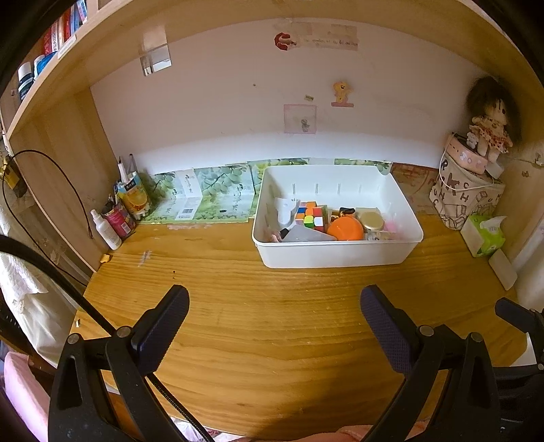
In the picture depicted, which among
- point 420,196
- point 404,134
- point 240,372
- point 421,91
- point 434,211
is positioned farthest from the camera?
point 420,196

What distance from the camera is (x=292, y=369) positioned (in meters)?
0.263

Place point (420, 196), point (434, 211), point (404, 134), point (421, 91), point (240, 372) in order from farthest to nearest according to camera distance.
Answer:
point (420, 196) > point (434, 211) > point (404, 134) > point (421, 91) > point (240, 372)

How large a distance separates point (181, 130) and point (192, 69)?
0.518ft

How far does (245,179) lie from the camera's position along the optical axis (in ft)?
1.755

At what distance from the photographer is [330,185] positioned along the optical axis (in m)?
0.515

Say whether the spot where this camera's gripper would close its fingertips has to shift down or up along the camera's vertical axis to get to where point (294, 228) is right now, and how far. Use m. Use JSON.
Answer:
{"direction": "up", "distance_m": 0.032}

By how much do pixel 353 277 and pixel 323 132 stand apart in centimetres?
31.6

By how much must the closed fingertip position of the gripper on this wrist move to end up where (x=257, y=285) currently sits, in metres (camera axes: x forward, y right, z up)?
(0.244, -0.027, -0.073)

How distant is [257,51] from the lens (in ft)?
0.998

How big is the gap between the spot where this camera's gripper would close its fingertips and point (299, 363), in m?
0.226

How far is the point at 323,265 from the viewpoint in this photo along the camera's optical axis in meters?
0.376

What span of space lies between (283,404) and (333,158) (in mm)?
507

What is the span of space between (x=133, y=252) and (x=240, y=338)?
0.368m

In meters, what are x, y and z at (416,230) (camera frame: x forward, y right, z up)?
(0.327, 0.272, -0.005)

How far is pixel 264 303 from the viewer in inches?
13.74

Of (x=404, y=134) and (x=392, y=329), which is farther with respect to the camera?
(x=404, y=134)

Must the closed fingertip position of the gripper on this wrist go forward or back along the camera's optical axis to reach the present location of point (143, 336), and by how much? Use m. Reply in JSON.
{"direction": "back", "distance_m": 0.069}

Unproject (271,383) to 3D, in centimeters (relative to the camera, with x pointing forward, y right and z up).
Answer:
(24.9, -0.1, -23.4)

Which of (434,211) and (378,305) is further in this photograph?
(434,211)

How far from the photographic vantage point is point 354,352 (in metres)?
0.269

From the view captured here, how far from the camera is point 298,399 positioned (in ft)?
0.746

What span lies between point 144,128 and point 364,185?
60.0cm

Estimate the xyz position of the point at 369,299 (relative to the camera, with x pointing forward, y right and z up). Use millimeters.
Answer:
(96, 50, -37)

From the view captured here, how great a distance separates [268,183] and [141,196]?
0.369 m

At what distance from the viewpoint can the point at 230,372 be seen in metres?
0.265
